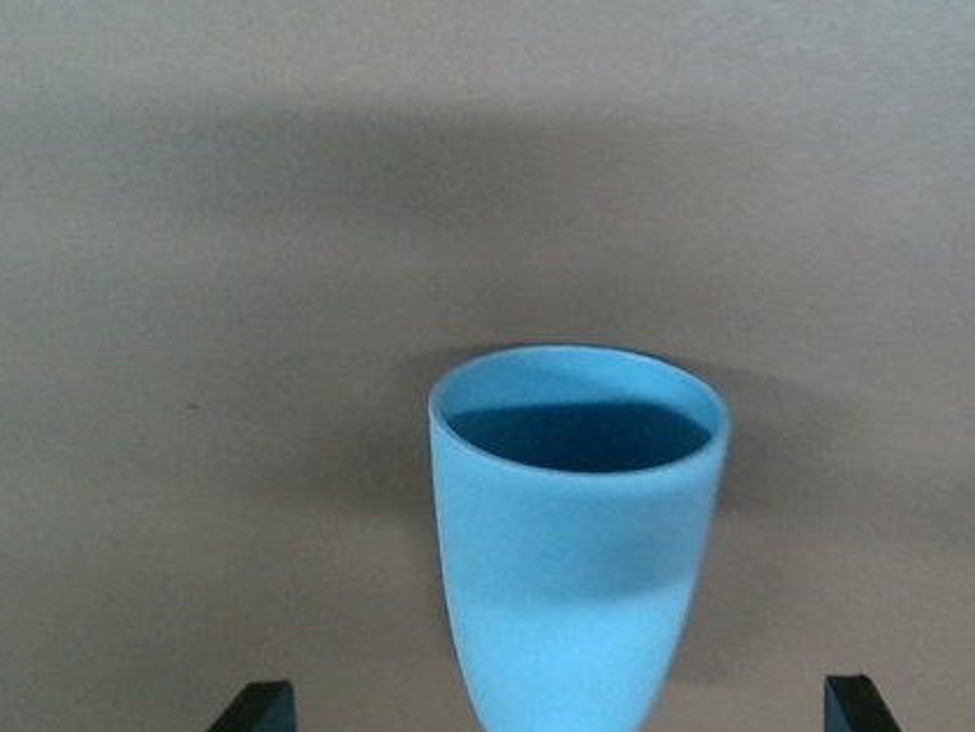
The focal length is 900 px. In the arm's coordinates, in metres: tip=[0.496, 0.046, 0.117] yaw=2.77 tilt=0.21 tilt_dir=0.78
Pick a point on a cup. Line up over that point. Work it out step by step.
Cup: pixel (575, 554)
Where the gripper would land: (596, 538)
Error right in the image ≈ -0.005 m
Error up in the image ≈ -0.005 m
Image right, in the arm's axes = (cos(yaw), sin(yaw)) = (cos(2.77), sin(2.77)) = (-0.932, 0.363)
Image up, in the arm's axes = (-sin(yaw), cos(yaw)) = (-0.363, -0.932)
Move = error right × image right + error up × image up = -0.005 × (-0.932, 0.363) + (-0.005) × (-0.363, -0.932) = (0.006, 0.003) m
New position = tip + move = (0.496, 0.046) + (0.006, 0.003) = (0.502, 0.049) m
Length of the move = √(0.006² + 0.003²) = 0.007 m
Lined up already (within 0.02 m)? 0.007 < 0.02, so yes
